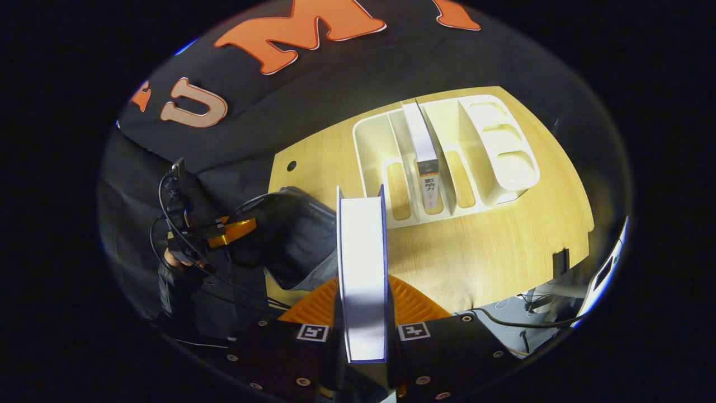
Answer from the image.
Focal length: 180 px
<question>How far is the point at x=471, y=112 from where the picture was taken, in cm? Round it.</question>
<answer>27 centimeters</answer>
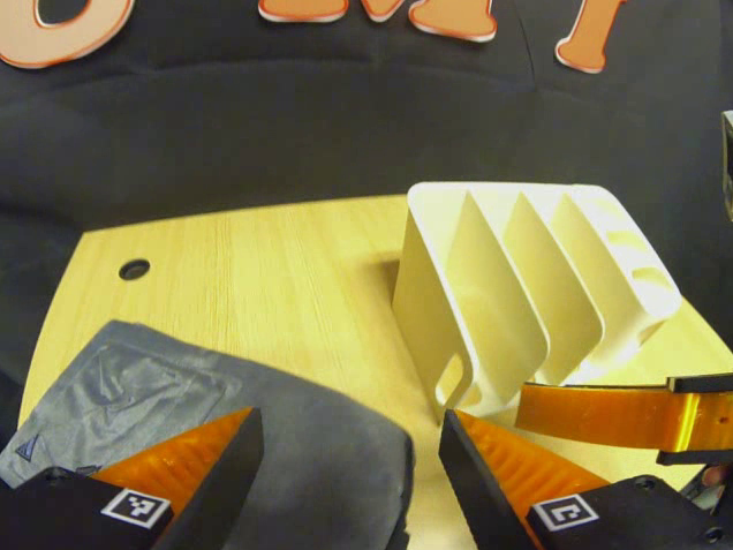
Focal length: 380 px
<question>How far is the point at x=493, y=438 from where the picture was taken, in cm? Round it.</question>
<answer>12 centimeters</answer>
